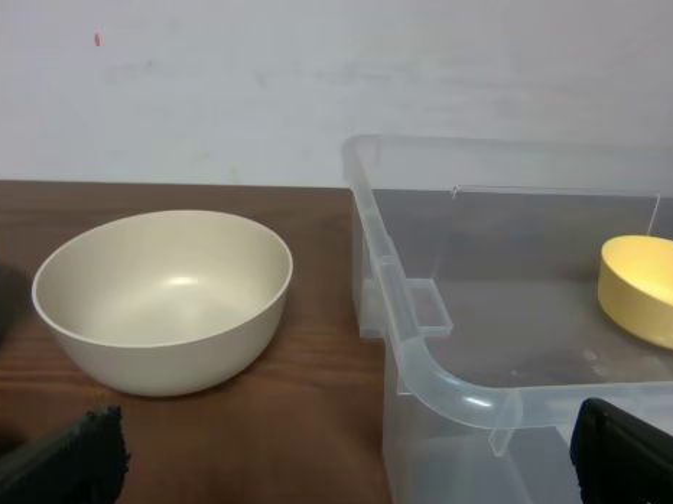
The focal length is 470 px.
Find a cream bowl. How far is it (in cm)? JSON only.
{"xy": [158, 290], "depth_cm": 37.3}
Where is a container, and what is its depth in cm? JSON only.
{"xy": [488, 215], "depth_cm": 39.1}
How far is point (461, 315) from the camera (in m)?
0.39
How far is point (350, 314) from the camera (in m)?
0.39
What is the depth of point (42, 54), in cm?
50.9
